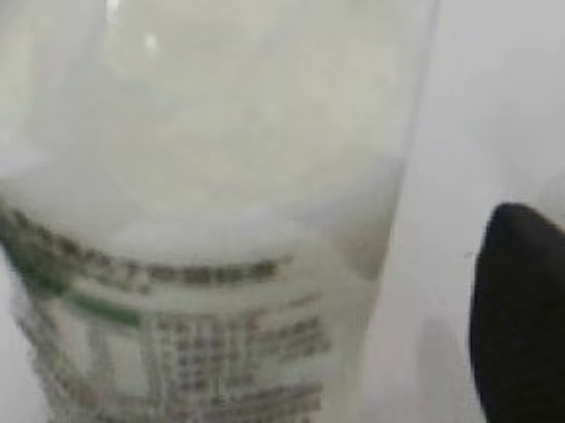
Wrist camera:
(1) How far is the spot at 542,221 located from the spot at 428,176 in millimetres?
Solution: 101
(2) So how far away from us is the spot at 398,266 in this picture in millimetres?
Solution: 202
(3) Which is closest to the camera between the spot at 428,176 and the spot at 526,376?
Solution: spot at 526,376
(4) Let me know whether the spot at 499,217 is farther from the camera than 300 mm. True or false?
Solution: False
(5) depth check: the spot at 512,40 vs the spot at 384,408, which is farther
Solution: spot at 512,40
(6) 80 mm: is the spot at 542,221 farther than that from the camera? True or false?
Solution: True
